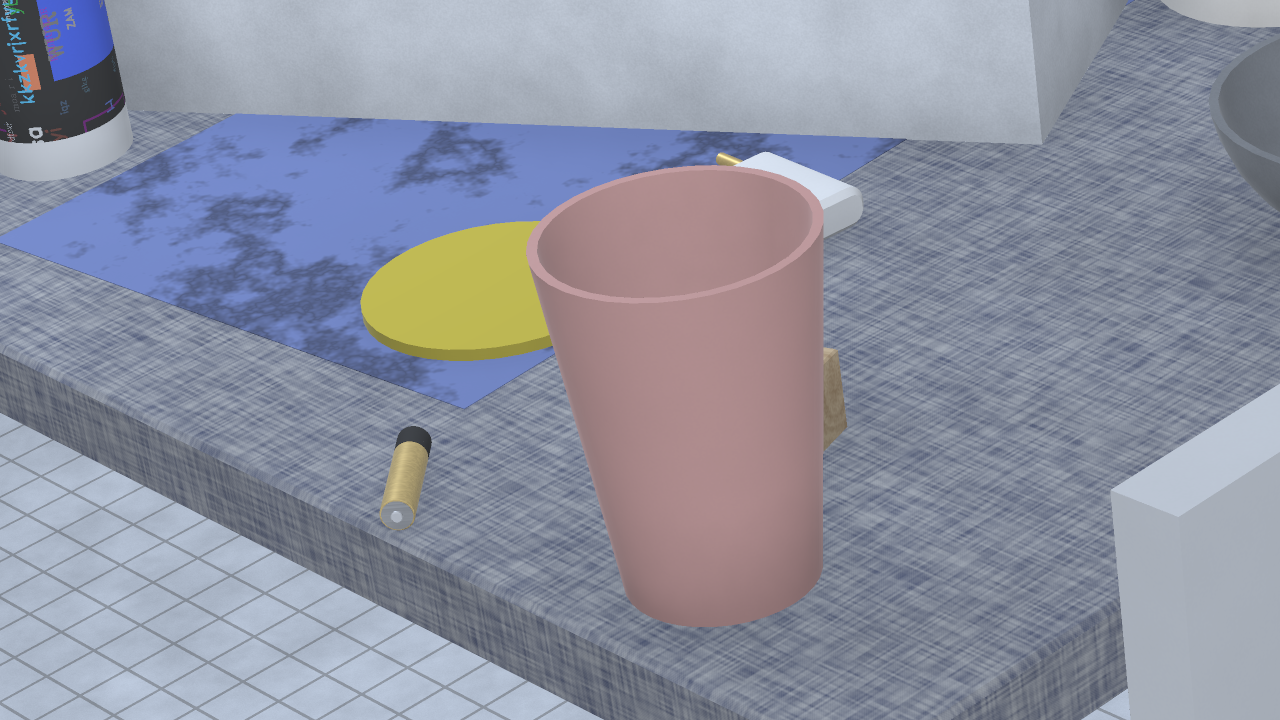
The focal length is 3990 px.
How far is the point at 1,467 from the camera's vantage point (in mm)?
2953

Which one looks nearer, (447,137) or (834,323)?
(834,323)

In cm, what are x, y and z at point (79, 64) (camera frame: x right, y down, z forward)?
(-19.7, -10.4, 140.1)

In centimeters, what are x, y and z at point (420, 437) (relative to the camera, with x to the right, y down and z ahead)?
(-6.6, 2.3, 119.4)

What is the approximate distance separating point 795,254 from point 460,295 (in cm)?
25.5

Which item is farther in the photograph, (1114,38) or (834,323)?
(1114,38)

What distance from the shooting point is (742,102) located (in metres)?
1.368

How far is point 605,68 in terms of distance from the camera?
1.381 meters

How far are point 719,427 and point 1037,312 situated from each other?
8.00 inches

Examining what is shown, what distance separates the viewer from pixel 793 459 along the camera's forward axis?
1.078 metres

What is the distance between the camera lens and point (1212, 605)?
0.892 metres

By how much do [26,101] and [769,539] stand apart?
428 millimetres

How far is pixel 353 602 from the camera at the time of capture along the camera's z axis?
271.5 centimetres

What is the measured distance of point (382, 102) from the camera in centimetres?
142.1

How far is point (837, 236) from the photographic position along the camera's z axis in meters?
1.296

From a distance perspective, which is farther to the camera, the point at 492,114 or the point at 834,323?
the point at 492,114

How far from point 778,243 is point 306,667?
1.591 metres

